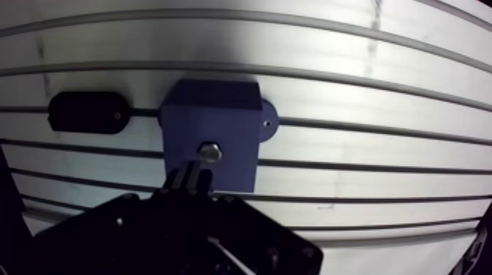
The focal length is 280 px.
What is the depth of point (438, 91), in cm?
25.6
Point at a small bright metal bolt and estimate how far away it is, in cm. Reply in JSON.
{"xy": [209, 151], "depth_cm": 21.2}
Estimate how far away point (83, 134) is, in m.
0.287
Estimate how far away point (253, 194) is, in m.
0.330
